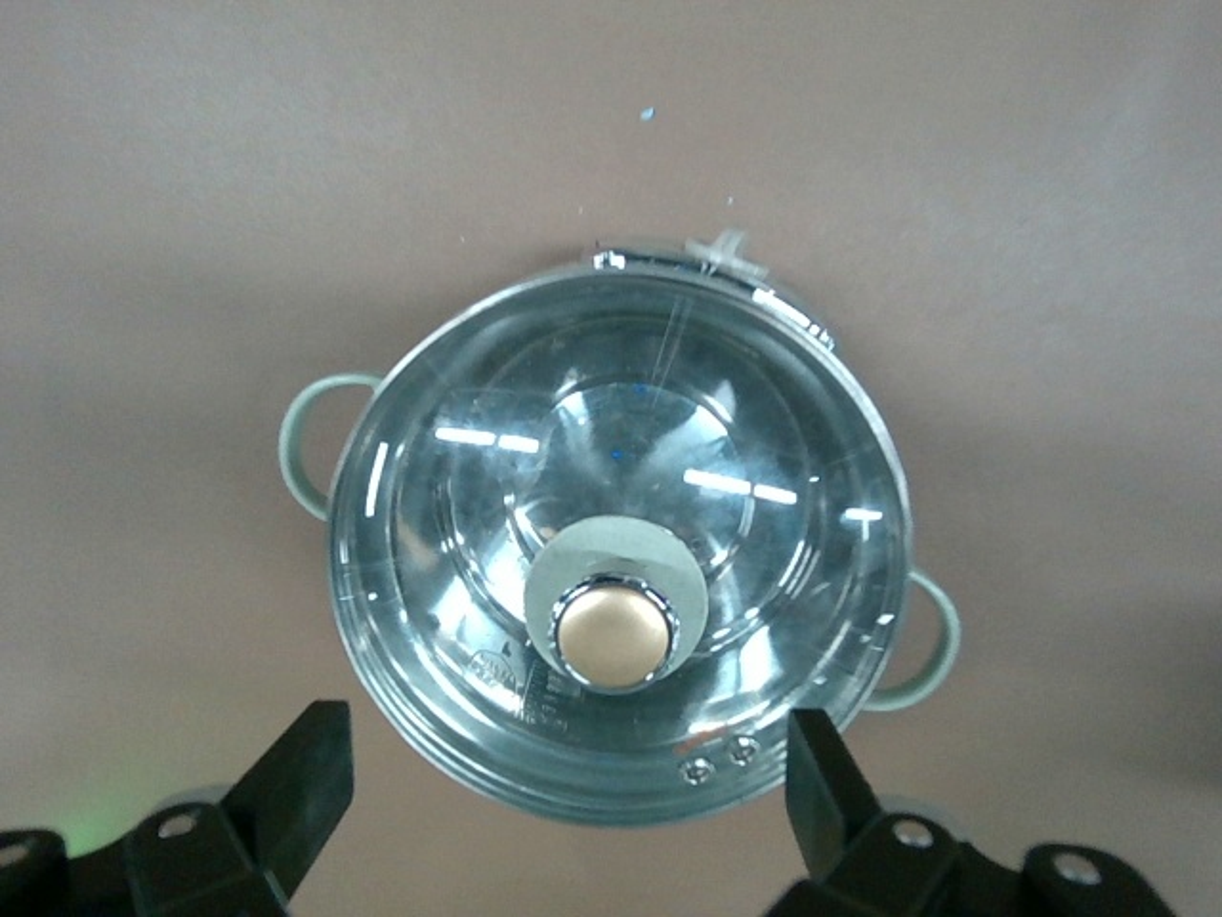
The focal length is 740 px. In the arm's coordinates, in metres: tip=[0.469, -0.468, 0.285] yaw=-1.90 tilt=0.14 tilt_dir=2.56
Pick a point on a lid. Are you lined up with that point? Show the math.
Lid: pixel (621, 526)
Spot straight below the gripper: (594, 597)
Offset right in the picture ≈ 0.009 m
Offset up in the picture ≈ 0.017 m
Picture right, in the arm's axes = (cos(yaw), sin(yaw)) = (cos(-1.90), sin(-1.90)) = (-0.323, -0.946)
Picture up, in the arm's axes = (-sin(yaw), cos(yaw)) = (0.946, -0.323)
Move = offset right × picture right + offset up × picture up = 0.009 × (-0.323, -0.946) + 0.017 × (0.946, -0.323) = (0.013, -0.014) m
Target = tip + move = (0.469, -0.468) + (0.013, -0.014) = (0.482, -0.482) m
Distance to move = √(0.013² + (-0.014)²) = 0.019 m
Lined up (within 0.02 m)? 0.019 < 0.02, so yes
